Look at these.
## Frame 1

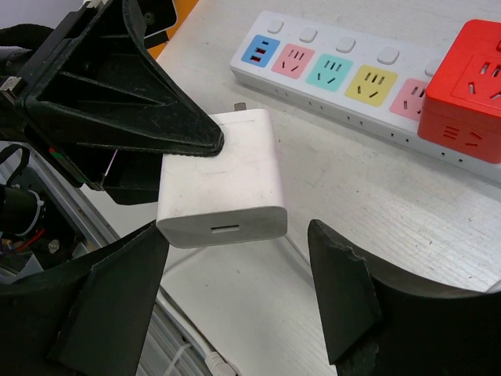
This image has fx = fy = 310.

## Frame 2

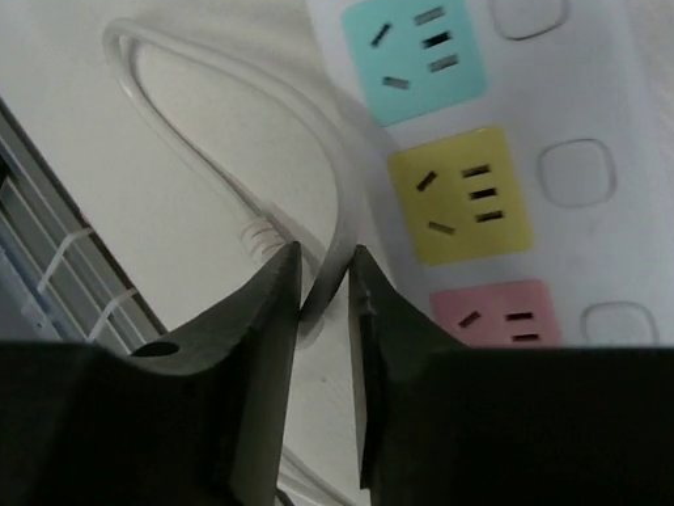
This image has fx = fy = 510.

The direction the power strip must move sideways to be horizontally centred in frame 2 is left.
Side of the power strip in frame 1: right.
